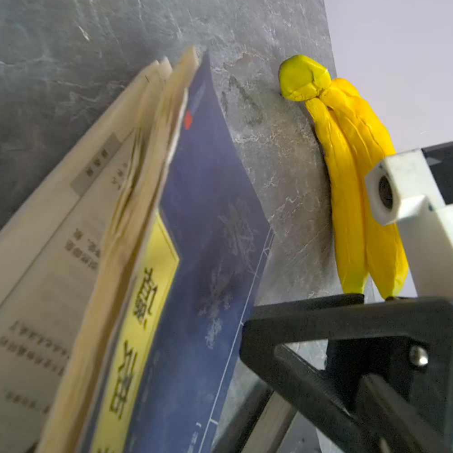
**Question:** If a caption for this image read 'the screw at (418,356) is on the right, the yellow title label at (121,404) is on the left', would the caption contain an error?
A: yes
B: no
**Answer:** B: no

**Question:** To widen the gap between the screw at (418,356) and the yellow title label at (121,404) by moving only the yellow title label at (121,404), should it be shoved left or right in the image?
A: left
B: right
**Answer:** A: left

